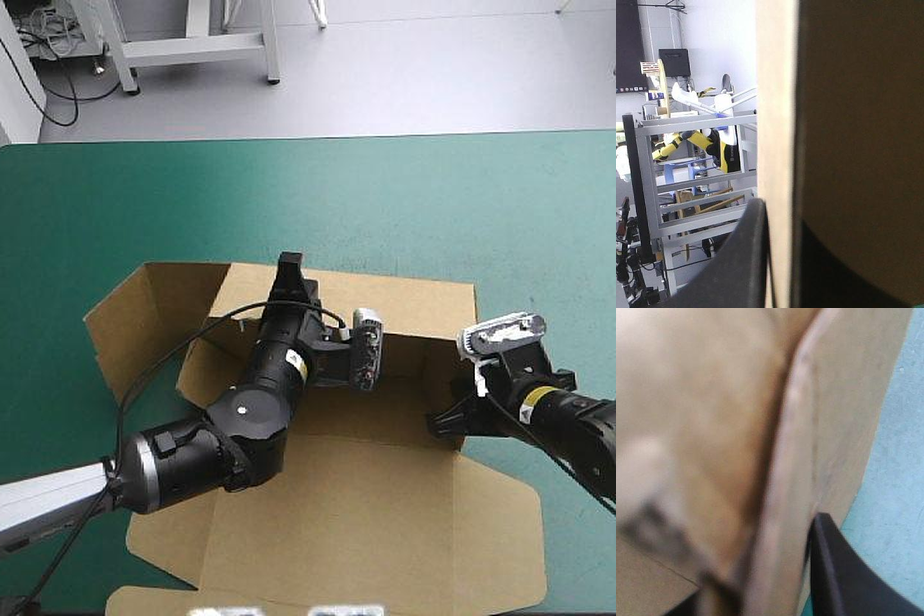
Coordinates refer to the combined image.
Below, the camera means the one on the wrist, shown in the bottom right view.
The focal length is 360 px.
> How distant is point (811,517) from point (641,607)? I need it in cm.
15.1 cm
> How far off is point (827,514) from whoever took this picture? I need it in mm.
117 mm
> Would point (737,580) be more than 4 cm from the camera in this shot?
Yes
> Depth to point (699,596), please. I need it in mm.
76 mm
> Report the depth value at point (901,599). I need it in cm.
7.2 cm
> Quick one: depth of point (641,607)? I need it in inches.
8.6 in
